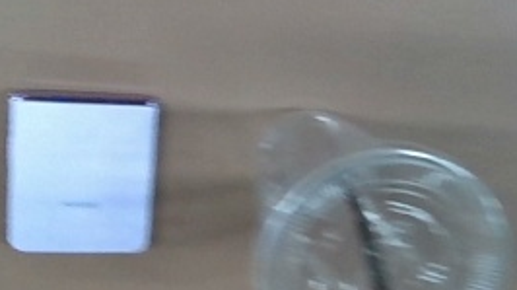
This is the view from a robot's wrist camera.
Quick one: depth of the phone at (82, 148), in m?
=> I'd say 0.401 m.
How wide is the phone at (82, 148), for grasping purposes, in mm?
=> Best guess: 79 mm.
